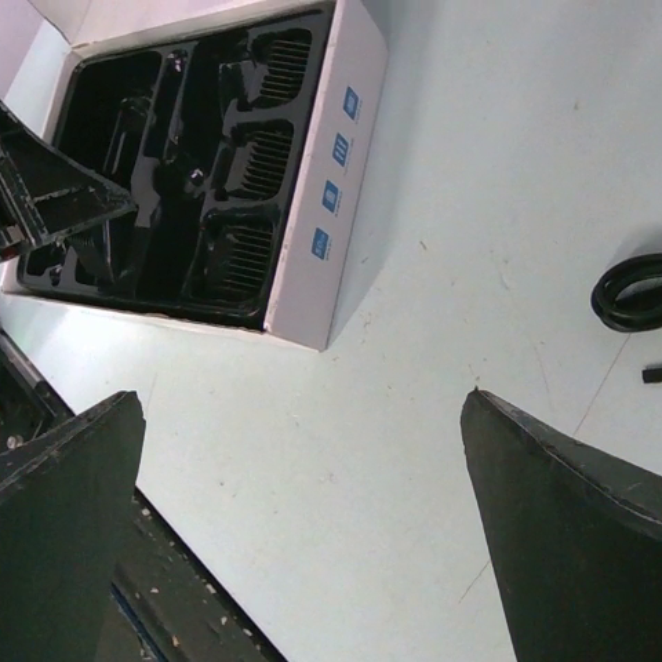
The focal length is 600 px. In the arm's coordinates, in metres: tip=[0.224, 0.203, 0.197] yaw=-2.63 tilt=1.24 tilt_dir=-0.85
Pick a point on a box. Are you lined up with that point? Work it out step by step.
Box: pixel (305, 304)
Where the gripper would land if it went straight down: (497, 458)
Error right in the image: about -0.095 m
Error up in the image: about 0.091 m
Image right, in the arm's axes = (cos(yaw), sin(yaw)) = (cos(-2.63), sin(-2.63)) = (-0.872, -0.490)
Image up, in the arm's axes = (-sin(yaw), cos(yaw)) = (0.490, -0.872)
Move = error right * image right + error up * image up = -0.095 * (-0.872, -0.490) + 0.091 * (0.490, -0.872) = (0.127, -0.033) m
Target = tip + move = (0.224, 0.203) + (0.127, -0.033) = (0.351, 0.170) m
Length of the move = sqrt(0.127^2 + (-0.033)^2) = 0.131 m
Lined up (within 0.02 m)? 0.131 >= 0.02, so no
